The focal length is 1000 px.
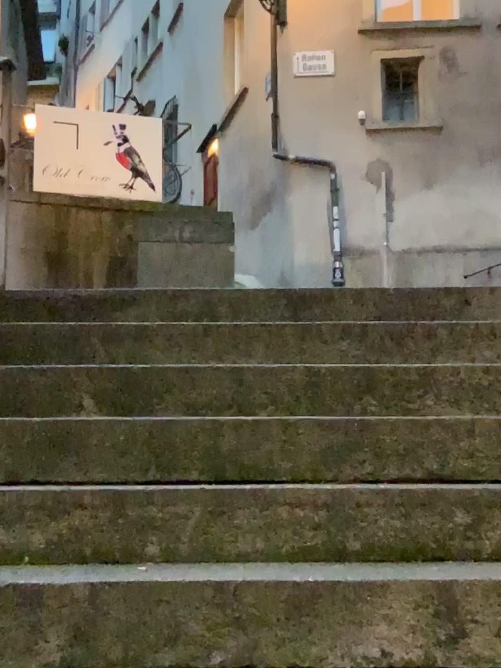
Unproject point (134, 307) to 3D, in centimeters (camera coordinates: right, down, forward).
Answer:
(-41, -10, 360)

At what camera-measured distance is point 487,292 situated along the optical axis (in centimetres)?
337

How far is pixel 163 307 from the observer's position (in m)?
3.60

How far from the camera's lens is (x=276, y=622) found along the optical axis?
1815 millimetres

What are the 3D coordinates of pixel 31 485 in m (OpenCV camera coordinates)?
(-0.51, 0.36, 2.35)

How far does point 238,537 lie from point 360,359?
43.1 inches

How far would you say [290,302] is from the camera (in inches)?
144

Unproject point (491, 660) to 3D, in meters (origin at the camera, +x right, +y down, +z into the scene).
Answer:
(0.44, 0.59, 1.77)

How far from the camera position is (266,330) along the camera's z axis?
3.35 meters

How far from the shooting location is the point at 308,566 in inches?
77.1

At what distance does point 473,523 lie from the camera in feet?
6.92

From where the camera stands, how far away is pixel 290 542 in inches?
81.5

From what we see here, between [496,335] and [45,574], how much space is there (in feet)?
5.87

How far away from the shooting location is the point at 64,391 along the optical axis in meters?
2.87
